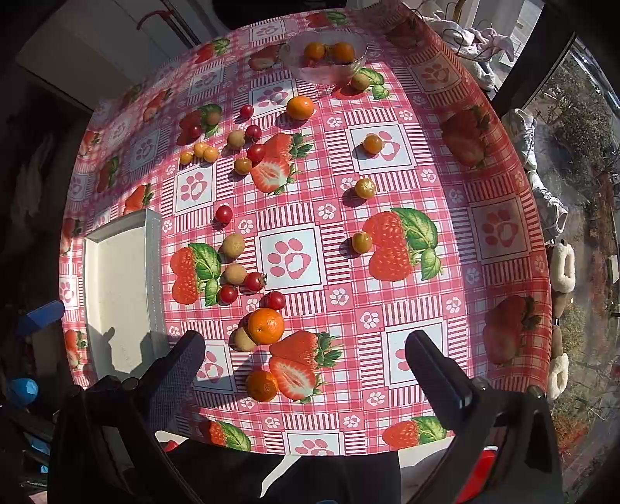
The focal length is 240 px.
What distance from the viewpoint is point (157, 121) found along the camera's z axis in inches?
13.33

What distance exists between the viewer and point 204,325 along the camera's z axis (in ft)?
0.918

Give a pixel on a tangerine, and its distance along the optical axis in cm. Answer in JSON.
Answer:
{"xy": [266, 326], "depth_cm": 23.3}

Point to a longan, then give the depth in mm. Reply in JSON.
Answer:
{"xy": [244, 338], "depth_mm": 246}

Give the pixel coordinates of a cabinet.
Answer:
(97, 43)

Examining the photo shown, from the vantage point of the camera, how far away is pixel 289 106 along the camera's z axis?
25.6cm

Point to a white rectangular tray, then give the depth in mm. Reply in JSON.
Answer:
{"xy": [116, 287], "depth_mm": 316}

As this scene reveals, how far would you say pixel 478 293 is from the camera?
0.723ft

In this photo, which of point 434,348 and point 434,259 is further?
point 434,259

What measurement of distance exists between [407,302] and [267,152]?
248mm

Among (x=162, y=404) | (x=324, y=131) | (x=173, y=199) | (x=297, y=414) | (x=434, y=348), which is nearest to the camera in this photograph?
(x=162, y=404)

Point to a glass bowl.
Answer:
[324,52]

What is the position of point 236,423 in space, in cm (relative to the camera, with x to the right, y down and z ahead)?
(-9.1, 21.4, 26.0)

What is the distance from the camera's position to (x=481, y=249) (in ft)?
0.728

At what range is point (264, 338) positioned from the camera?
0.234 metres

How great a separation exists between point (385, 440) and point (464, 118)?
0.424 meters

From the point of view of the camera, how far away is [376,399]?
233 millimetres

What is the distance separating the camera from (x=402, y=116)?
0.254 metres

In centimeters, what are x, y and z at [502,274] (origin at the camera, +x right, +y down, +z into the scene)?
(23.2, 1.2, 20.7)

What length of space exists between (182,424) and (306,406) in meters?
0.213

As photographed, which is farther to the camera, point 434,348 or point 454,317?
point 454,317

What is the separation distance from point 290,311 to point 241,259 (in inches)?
3.36
